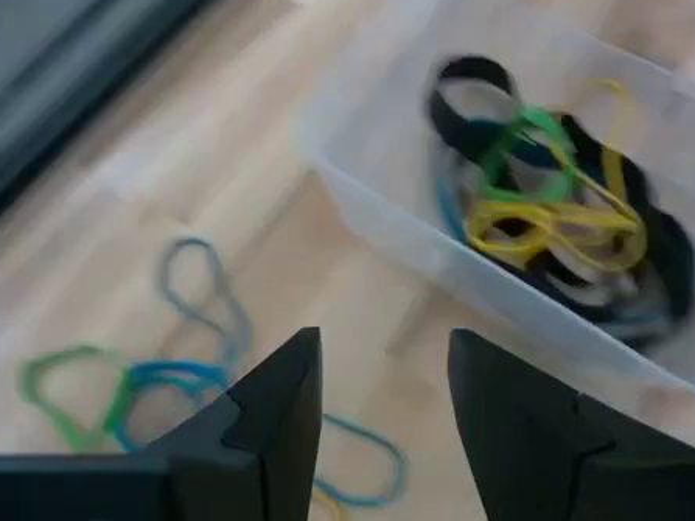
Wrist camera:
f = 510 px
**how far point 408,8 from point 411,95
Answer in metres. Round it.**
It's about 0.07 m.

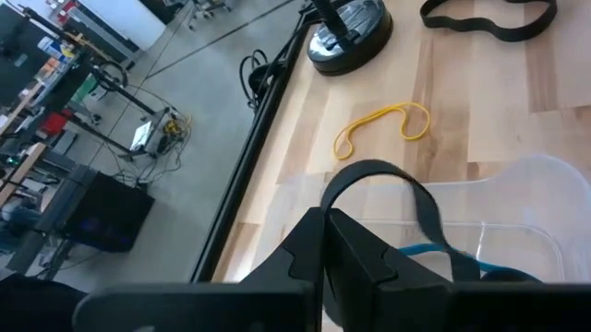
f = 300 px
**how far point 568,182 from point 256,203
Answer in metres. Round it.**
It's about 0.31 m.

